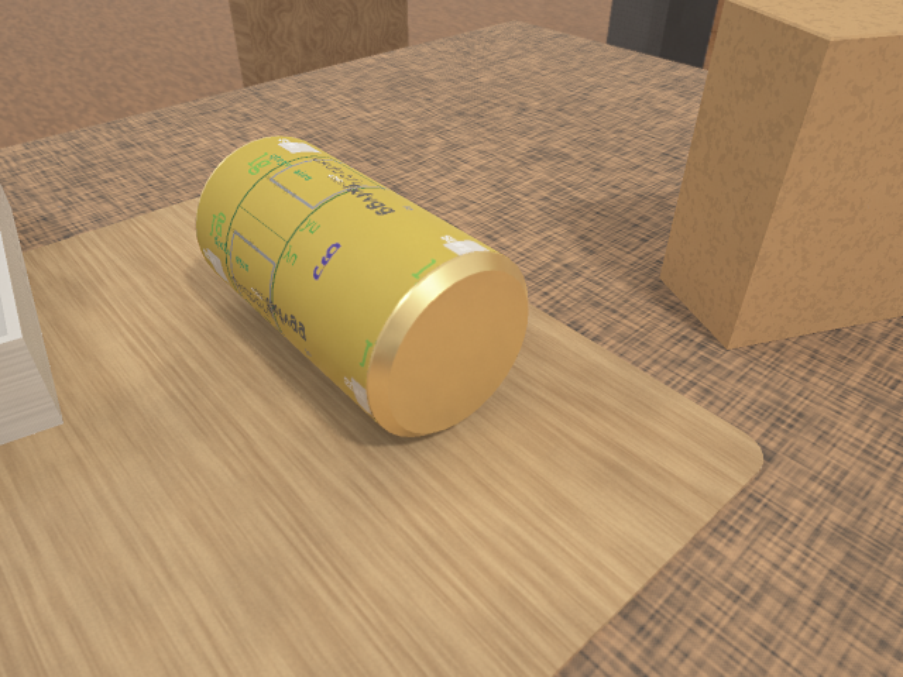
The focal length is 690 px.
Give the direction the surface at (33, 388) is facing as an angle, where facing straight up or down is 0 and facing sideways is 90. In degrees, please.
90°

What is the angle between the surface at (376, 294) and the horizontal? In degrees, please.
41°

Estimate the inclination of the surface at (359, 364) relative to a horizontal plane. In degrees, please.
76°

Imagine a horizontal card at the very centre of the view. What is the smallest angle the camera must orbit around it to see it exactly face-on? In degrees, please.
52°

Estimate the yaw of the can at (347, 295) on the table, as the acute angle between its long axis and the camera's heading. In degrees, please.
41°

